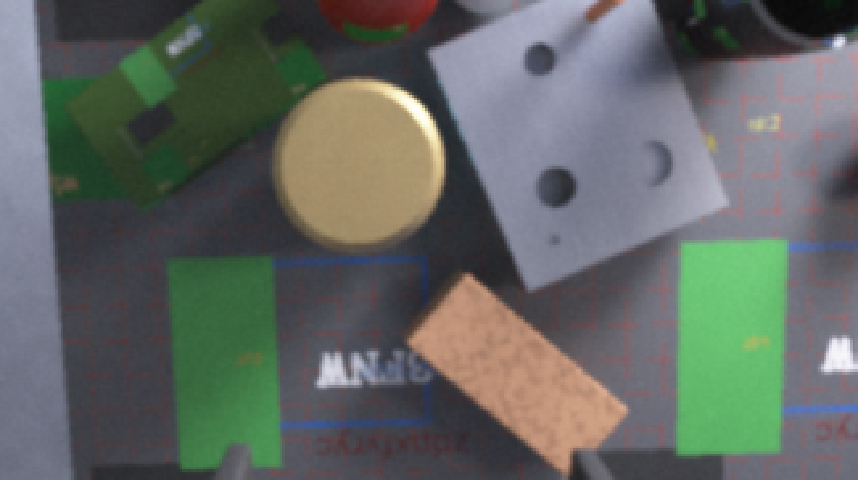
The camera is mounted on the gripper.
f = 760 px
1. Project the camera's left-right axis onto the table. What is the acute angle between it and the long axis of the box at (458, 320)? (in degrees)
about 40°
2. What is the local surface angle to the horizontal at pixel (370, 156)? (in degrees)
about 0°
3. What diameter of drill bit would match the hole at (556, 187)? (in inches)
about 0.8 inches
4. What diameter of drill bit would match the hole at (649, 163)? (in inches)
about 0.9 inches
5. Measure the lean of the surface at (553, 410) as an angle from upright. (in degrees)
about 90°
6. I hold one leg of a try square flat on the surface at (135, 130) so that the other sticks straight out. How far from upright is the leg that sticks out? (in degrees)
about 0°
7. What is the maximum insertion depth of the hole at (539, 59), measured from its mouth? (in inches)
about 0.5 inches
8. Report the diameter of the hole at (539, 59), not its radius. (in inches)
about 0.6 inches
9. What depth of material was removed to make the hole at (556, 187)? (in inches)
about 0.9 inches
